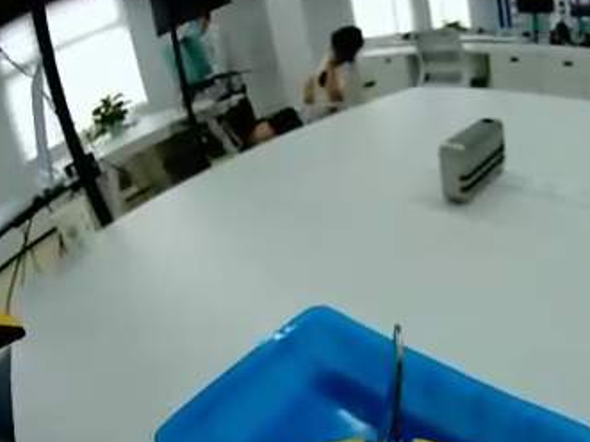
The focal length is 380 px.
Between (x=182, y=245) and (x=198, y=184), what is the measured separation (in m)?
0.24

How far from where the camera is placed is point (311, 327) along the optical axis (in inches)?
8.12

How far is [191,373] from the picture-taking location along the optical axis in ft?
0.86

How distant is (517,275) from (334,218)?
0.21 m

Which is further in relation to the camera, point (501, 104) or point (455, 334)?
point (501, 104)

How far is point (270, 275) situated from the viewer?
1.156 ft

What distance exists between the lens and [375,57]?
3056 millimetres

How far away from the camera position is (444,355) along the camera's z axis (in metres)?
0.21

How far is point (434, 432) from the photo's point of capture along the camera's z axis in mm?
161

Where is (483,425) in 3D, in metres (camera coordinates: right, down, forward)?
(0.079, 0.090, 0.132)

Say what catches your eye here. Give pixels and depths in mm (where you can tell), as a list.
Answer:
- tweezers (394, 380)
- container (257, 419): 191 mm

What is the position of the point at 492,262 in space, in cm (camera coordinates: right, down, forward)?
(16.1, 3.3, 27.7)

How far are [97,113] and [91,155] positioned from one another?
2.35 meters

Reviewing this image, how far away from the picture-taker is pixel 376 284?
296mm

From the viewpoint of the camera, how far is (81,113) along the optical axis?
3525 mm

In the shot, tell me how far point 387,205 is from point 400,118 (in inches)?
16.16

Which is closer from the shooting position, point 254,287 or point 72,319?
point 254,287

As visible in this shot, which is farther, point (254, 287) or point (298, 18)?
point (298, 18)
